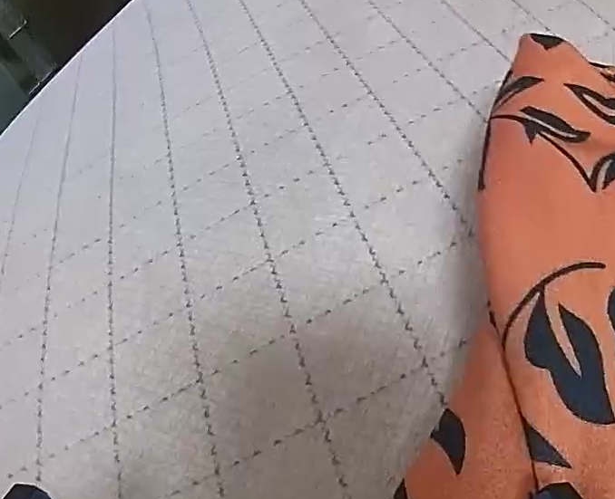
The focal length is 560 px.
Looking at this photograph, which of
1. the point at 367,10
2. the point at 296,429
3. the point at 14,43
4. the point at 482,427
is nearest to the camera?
the point at 482,427

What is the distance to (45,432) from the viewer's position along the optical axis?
18.2 cm

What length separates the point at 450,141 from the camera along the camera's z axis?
21.7 centimetres

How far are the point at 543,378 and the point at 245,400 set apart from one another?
0.09 metres

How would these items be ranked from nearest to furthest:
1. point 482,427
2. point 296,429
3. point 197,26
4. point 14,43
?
1. point 482,427
2. point 296,429
3. point 197,26
4. point 14,43

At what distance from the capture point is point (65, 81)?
1.343 feet

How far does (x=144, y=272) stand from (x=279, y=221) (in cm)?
6.0

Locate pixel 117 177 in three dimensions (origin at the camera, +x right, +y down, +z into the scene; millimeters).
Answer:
(-98, -39, 275)

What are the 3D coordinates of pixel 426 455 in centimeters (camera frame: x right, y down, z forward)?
(3.0, 5.1, 13.0)

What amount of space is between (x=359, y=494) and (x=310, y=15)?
11.19 inches

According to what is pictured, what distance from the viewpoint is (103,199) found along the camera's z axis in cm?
26.6

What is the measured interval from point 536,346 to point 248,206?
131mm

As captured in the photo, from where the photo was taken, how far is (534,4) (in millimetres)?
270

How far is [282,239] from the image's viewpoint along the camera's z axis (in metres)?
0.21

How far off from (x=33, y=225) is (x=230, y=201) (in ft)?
0.41

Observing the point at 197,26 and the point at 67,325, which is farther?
the point at 197,26

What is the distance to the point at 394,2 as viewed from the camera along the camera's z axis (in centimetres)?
30.8

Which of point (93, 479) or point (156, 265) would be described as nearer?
point (93, 479)

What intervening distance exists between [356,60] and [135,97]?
145mm

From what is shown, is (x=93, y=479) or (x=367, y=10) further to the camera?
(x=367, y=10)

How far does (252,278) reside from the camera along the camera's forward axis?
0.20 metres

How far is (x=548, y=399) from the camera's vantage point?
0.412 feet

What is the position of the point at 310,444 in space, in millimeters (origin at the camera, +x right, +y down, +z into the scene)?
(1, 57, 155)
